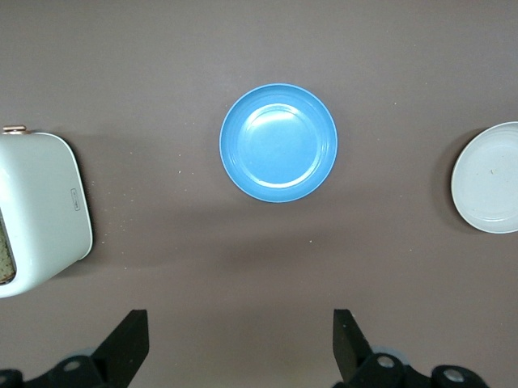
Operator: For the white toaster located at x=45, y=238, what's the left/right correction for the gripper?
Robot: left: 29.6 centimeters
Operator: How far must the jaws travel forward to reach the level of the white toaster?
Robot: about 27.5 centimeters
Operator: How far forward along the approach axis does the blue plate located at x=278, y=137 sit relative to the gripper's fingertips?
Robot: about 38.7 centimeters
